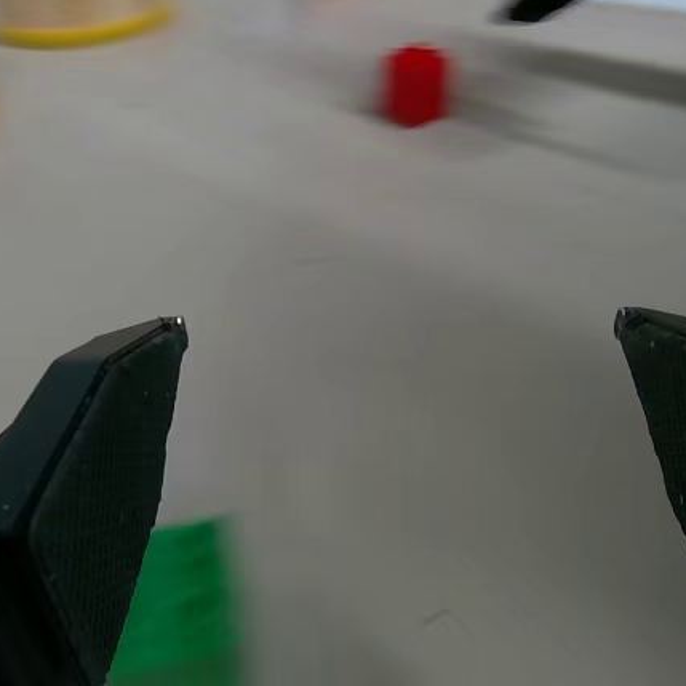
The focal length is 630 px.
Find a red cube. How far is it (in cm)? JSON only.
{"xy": [416, 90], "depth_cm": 36.3}
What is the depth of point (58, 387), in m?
0.07
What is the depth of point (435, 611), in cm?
15.2
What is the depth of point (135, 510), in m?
0.08
